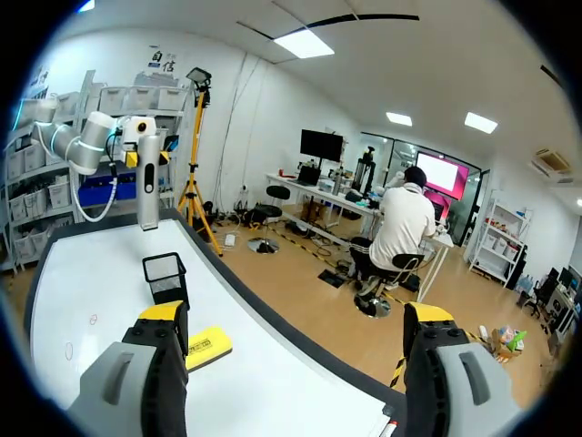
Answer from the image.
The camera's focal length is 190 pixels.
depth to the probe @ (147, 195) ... 1 foot
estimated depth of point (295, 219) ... 9 feet
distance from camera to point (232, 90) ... 7 feet
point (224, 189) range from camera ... 9 feet
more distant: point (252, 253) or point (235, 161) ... point (235, 161)
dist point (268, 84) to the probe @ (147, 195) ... 10 feet
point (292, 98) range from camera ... 10 feet
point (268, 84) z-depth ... 8 feet
